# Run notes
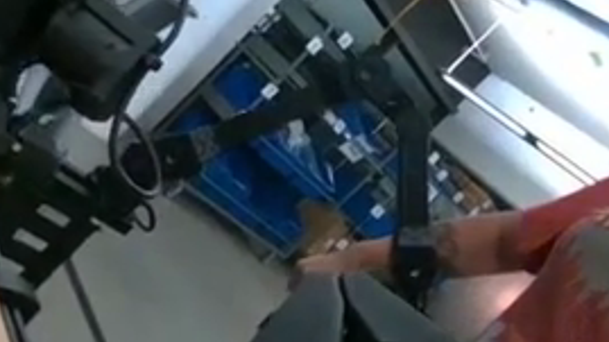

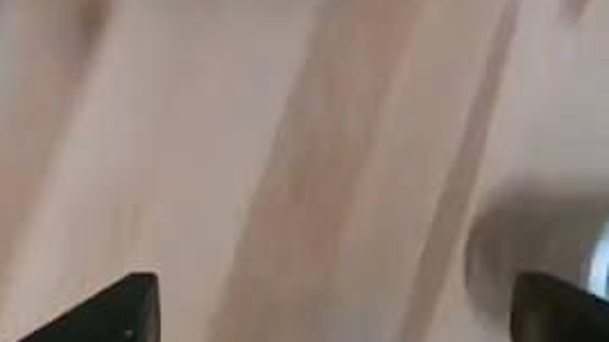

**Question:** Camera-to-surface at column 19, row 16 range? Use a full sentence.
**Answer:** The surface at column 19, row 16 is at a depth of 0.31 metres.

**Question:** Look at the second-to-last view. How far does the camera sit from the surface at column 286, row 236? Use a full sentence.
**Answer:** Along the camera's viewing axis, the surface at column 286, row 236 is 4.21 metres out.

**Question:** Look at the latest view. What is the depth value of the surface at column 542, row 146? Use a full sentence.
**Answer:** Measured from the camera, the surface at column 542, row 146 is 0.39 metres away.

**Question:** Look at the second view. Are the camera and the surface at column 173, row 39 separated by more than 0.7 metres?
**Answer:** no

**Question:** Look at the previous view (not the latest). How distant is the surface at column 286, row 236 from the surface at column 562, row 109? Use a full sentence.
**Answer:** The actual distance between the surface at column 562, row 109 and the surface at column 286, row 236 is close to 1.68 metres.

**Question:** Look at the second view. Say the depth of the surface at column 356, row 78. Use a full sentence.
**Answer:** The distance between the lens and the surface at column 356, row 78 is 0.36 metres.

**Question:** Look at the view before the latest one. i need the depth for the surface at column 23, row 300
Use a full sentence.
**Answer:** The camera sees the surface at column 23, row 300 at a depth of 0.57 metres.

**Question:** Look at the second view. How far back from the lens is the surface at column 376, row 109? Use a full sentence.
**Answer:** From the lens, the surface at column 376, row 109 is about 0.36 metres away.

